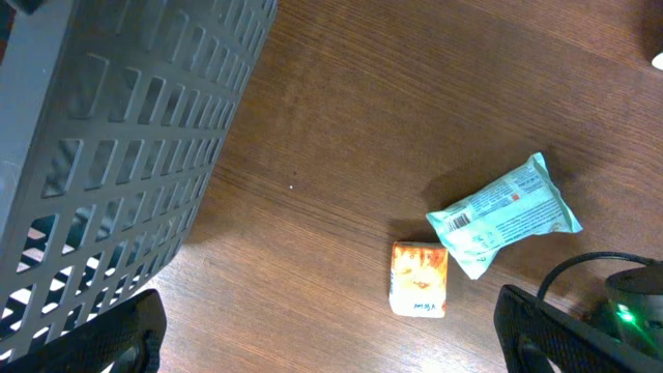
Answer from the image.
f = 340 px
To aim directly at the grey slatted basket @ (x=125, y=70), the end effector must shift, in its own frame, up.
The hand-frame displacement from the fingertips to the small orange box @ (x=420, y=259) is 9 cm right, 14 cm down and 20 cm forward.
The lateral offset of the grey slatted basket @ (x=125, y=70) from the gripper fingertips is 9 cm left.
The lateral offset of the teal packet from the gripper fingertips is 17 cm right.
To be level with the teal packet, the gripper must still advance 20 cm.
